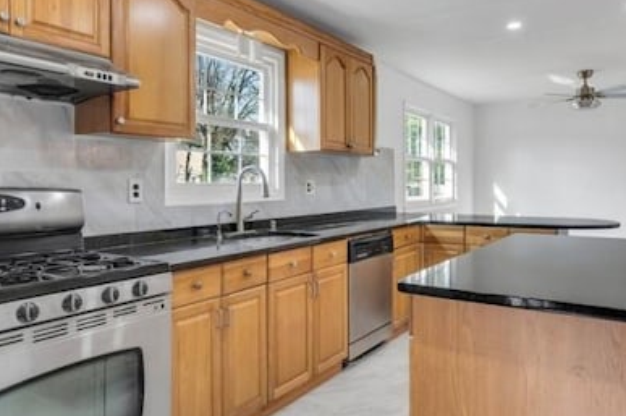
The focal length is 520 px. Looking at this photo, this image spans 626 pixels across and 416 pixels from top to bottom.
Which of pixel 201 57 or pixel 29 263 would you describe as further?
pixel 201 57

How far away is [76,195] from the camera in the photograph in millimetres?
2430

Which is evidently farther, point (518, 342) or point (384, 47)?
point (384, 47)

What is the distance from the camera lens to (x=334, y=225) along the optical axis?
3.98 metres

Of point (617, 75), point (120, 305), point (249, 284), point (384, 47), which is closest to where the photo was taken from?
point (120, 305)

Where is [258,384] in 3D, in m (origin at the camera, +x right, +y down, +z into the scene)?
(-0.27, 0.88, 2.67)

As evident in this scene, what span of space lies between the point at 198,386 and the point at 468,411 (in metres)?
1.26

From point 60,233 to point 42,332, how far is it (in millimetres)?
765

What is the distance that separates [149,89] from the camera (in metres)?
2.48

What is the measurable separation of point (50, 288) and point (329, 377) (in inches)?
77.7

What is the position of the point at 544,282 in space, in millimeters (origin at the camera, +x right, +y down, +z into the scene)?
(711, 227, 1550)

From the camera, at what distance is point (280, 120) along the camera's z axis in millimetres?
3778

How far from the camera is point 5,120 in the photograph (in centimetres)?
227

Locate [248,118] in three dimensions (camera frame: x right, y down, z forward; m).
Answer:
(-0.45, -0.63, 3.62)

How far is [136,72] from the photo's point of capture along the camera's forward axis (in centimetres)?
243

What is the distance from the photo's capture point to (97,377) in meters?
1.90

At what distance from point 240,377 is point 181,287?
608 mm

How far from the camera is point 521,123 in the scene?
7290 mm

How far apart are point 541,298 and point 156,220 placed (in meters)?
2.12

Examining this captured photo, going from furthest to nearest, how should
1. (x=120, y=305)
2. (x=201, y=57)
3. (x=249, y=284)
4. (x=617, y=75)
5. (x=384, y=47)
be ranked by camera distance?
(x=617, y=75), (x=384, y=47), (x=201, y=57), (x=249, y=284), (x=120, y=305)

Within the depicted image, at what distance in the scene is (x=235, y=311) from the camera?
8.25ft

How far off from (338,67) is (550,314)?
2.84 meters

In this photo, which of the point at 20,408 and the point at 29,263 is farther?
the point at 29,263
